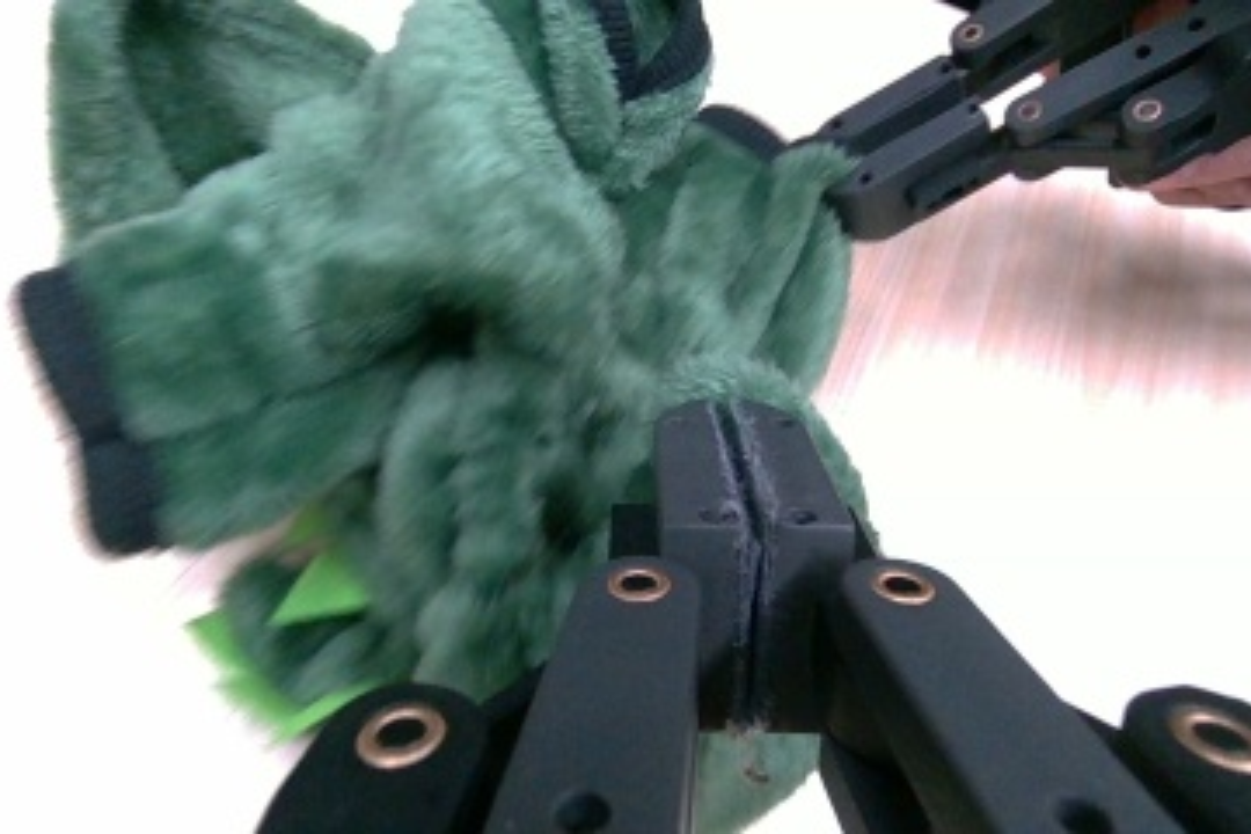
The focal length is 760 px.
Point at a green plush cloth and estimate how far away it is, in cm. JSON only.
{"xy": [432, 251], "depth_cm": 13.2}
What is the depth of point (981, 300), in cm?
24.8
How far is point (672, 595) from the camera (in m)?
0.071
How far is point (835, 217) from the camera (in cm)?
18.0
